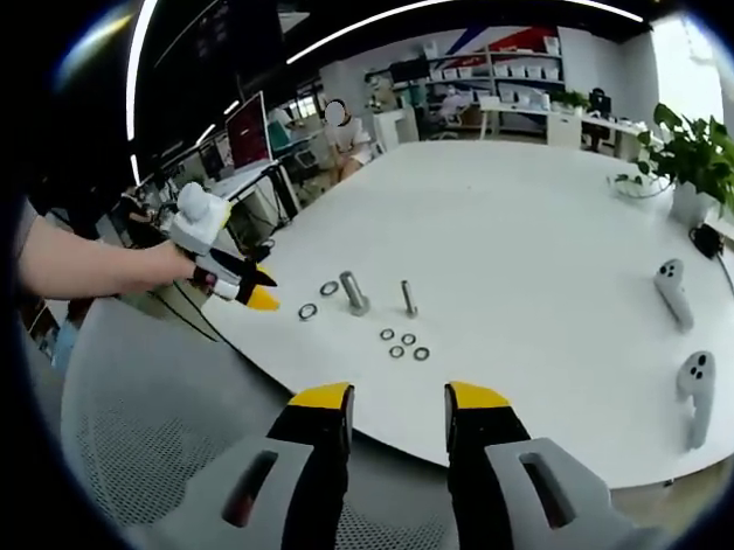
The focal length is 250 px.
(1) which is nearer, pixel <309, 181> or pixel <314, 257>
(A) pixel <309, 181>
(B) pixel <314, 257>
Solution: (B) pixel <314, 257>
(2) which is nearer, pixel <461, 102> or pixel <594, 259>
(A) pixel <594, 259>
(B) pixel <461, 102>
Solution: (A) pixel <594, 259>
(3) which is nearer, pixel <300, 91> or pixel <503, 180>
(A) pixel <503, 180>
(B) pixel <300, 91>
Solution: (A) pixel <503, 180>
(4) Compute the norm of the vector from pixel <503, 180> to pixel <314, 257>.
(A) 175.9 cm
(B) 54.2 cm
(C) 97.6 cm
(D) 30.1 cm
Solution: (B) 54.2 cm
(5) What's the depth to pixel <330, 381>?
(A) 29.0 cm
(B) 13.8 cm
Solution: (A) 29.0 cm
